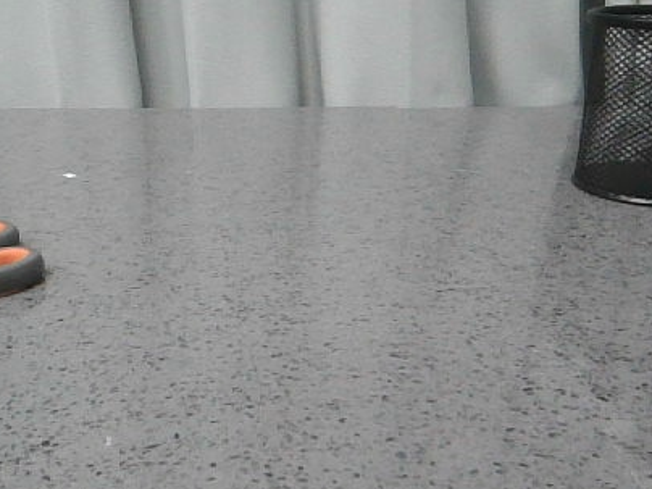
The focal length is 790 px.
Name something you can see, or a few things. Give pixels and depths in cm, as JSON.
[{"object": "grey curtain backdrop", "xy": [55, 5], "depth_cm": 64.0}]
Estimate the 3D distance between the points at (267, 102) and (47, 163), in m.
0.22
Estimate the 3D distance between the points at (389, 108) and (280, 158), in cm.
10.4
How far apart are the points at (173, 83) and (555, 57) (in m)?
0.34
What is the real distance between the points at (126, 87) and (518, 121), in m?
0.35
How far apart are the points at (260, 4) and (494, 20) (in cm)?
20.9
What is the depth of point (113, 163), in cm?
68.6
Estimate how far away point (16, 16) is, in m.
0.69
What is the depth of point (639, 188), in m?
0.43
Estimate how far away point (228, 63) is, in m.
0.66
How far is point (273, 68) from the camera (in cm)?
66.5
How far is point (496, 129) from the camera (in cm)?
72.2
